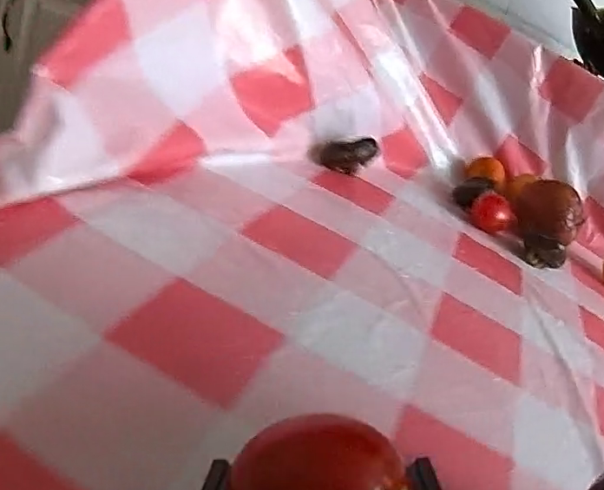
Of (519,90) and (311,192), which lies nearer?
(311,192)

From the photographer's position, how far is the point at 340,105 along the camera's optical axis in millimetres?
409

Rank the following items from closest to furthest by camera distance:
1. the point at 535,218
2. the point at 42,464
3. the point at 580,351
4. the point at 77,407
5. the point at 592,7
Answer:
the point at 42,464 < the point at 77,407 < the point at 580,351 < the point at 535,218 < the point at 592,7

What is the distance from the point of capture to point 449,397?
9.13 inches

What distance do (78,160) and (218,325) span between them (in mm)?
116

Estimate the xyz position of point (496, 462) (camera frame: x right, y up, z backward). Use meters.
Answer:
(0.084, -0.092, -0.205)

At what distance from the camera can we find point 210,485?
102 millimetres

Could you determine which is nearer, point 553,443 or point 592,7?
point 553,443

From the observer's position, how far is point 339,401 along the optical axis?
0.677ft

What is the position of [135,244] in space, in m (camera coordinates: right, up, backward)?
(-0.080, 0.002, -0.249)

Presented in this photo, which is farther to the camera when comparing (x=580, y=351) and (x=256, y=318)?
(x=580, y=351)

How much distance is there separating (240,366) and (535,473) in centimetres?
14.0

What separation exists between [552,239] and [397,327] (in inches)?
9.00

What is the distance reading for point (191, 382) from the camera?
189 millimetres

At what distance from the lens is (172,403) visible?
17.7cm

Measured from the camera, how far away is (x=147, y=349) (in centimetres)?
19.5

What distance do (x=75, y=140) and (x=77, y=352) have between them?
12.0 centimetres

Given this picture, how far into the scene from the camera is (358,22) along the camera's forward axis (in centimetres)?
44.9

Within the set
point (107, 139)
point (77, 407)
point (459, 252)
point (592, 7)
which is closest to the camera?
point (77, 407)

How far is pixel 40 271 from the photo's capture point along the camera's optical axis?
21.0 cm

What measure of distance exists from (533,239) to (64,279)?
1.177 feet

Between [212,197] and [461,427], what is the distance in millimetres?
190

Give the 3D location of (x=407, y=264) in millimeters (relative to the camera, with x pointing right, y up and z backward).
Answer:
(66, -12, -329)
